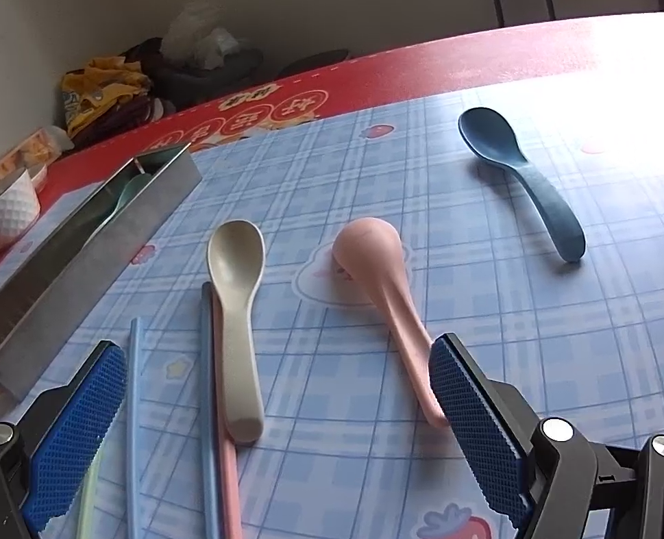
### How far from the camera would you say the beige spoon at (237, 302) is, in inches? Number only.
9.0

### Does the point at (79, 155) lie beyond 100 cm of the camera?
No.

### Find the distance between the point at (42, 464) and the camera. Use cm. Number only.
6.2

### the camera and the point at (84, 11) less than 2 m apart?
Yes.

